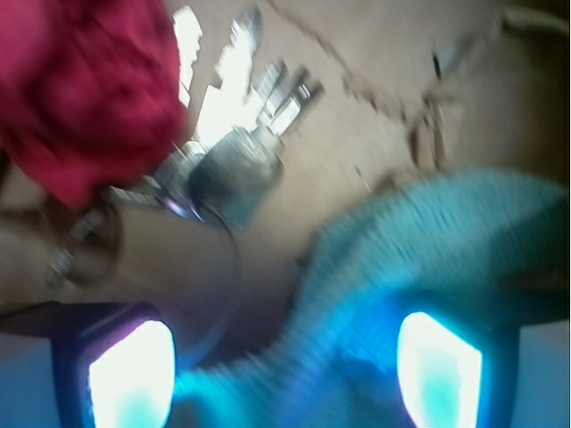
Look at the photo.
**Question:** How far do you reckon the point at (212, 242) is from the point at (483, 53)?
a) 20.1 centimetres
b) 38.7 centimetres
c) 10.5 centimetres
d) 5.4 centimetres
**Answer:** c) 10.5 centimetres

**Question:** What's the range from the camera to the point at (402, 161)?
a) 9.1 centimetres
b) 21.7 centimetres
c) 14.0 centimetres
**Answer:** a) 9.1 centimetres

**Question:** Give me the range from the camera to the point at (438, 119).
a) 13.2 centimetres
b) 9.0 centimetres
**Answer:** b) 9.0 centimetres

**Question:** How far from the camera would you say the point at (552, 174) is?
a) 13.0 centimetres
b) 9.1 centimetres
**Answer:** b) 9.1 centimetres

